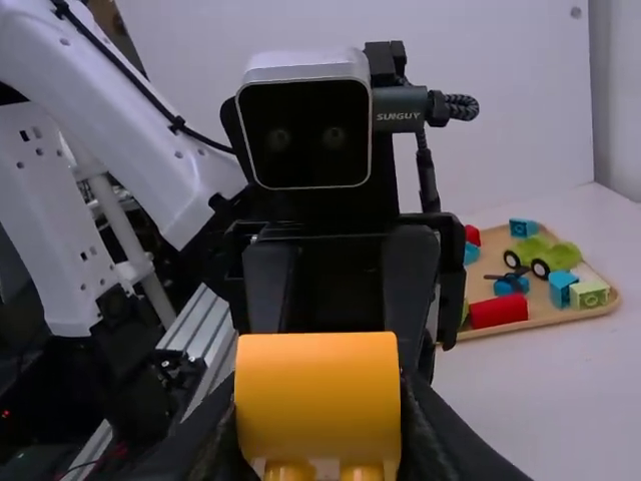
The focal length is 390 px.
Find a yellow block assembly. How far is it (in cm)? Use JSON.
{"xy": [318, 395], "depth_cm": 7.7}
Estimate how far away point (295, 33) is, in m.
0.69
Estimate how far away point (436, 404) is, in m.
0.07
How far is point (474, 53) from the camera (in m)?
0.69
